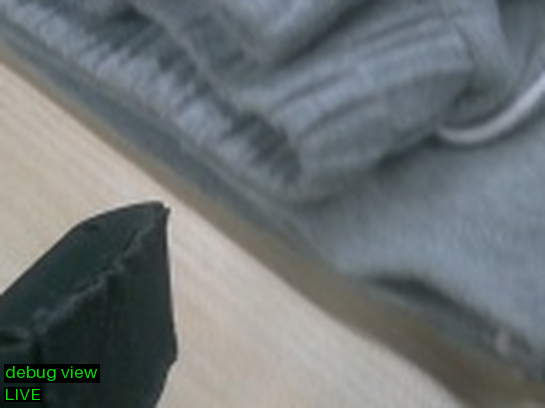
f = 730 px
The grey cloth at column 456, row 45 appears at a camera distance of 5.2 inches.
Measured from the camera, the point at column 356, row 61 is 5.0 inches away.
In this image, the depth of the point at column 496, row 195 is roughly 5.4 inches.
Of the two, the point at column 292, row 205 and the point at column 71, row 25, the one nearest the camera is the point at column 292, row 205.
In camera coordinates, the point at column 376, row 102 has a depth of 4.9 inches.
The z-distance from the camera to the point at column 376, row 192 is 5.6 inches.
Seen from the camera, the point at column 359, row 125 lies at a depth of 4.9 inches.
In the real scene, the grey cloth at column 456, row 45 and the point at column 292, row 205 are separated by 1.7 inches, point to point.
